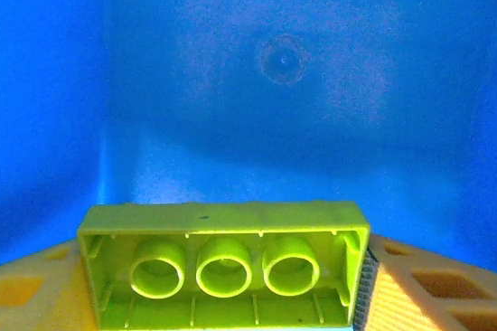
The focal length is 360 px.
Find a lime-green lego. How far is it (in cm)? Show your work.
Pixel: (192, 266)
Edge pixels: (86, 269), (361, 262)
Size in the image = √((361 − 86)² + (269 − 262)²) = 275 px
True size ≈ 6.2 cm
Distance from the camera = focal length × true size ÷ size in the image = 360 × 6.2 ÷ 275 = 8.1 cm
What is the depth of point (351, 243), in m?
0.082
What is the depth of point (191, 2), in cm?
11.9
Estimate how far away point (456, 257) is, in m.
0.117
